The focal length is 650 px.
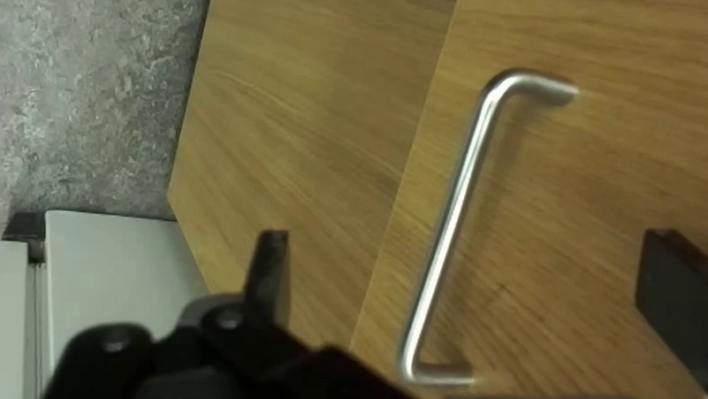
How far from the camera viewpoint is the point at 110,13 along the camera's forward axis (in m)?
0.845

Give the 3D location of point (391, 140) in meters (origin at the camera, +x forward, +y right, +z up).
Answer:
(0.362, 0.021, 0.033)

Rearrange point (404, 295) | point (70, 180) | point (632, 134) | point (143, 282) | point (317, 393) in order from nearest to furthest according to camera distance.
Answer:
point (317, 393) → point (632, 134) → point (404, 295) → point (143, 282) → point (70, 180)

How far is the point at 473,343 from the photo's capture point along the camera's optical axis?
227 mm

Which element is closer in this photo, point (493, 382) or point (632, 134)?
point (632, 134)

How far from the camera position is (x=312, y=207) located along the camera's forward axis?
1.443ft

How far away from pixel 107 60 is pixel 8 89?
0.426ft

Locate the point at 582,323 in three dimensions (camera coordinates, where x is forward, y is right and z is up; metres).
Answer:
(0.189, 0.065, -0.035)

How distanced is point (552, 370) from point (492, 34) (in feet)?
0.386

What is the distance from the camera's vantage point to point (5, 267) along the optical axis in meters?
0.743

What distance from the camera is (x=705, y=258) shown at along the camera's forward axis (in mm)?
141

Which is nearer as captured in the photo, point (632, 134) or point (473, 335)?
point (632, 134)

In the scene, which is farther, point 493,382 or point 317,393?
point 493,382

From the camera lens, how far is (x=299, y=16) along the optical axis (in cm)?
50.3

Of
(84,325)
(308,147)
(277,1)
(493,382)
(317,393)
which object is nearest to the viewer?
(317,393)

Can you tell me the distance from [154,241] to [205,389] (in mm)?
813

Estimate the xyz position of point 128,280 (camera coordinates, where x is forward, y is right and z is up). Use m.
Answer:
(0.768, -0.268, -0.095)

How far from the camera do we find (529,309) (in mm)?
207

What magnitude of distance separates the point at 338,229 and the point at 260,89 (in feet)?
0.684

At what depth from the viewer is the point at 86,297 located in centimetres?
71.3

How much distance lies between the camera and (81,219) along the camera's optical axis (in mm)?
891

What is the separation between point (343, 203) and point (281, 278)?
0.879 ft

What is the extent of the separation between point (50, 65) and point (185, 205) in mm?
288
